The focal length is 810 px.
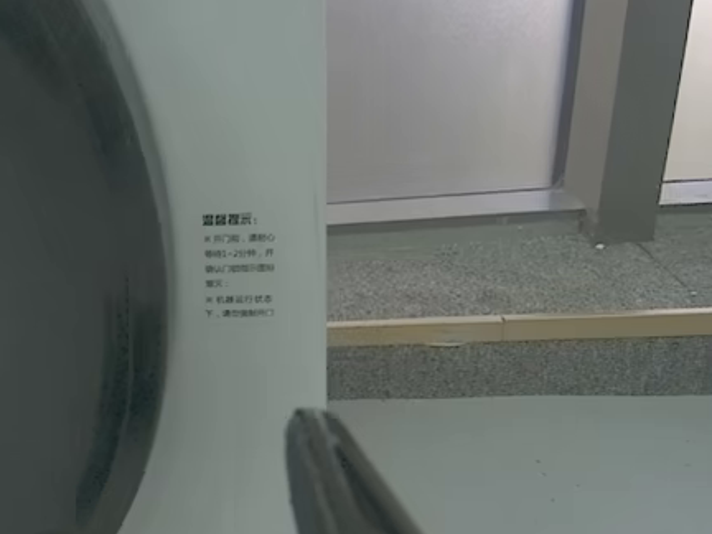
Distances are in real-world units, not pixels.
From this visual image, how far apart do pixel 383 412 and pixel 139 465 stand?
82.8 centimetres

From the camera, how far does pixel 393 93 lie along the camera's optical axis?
1431 mm

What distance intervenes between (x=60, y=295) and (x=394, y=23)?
1.160m

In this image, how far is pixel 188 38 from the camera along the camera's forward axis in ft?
1.024

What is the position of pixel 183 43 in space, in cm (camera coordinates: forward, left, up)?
(31.2, 6.6, 8.7)

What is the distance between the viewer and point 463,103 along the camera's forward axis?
4.772 ft

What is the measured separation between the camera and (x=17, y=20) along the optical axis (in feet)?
0.887

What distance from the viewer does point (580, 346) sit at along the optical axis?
3.823 ft

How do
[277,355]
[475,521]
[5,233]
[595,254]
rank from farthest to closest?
[595,254]
[475,521]
[277,355]
[5,233]

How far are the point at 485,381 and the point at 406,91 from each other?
1.713 ft

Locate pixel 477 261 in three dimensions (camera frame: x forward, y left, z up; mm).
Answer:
(1321, -172, 7)

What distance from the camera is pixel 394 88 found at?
142.7 centimetres

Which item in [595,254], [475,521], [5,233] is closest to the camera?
[5,233]

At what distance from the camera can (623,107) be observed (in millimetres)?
1329

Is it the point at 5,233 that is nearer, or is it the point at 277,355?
the point at 5,233

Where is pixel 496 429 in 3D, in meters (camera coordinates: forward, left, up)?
(1.114, -0.173, -0.209)

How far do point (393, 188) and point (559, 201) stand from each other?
26.2 cm

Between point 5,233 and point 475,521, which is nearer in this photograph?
point 5,233

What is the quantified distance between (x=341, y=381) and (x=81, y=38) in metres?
0.918

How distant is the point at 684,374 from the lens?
1189mm

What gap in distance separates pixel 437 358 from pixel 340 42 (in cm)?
55.7

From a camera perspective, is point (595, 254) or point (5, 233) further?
point (595, 254)

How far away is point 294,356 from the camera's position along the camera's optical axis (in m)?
0.366
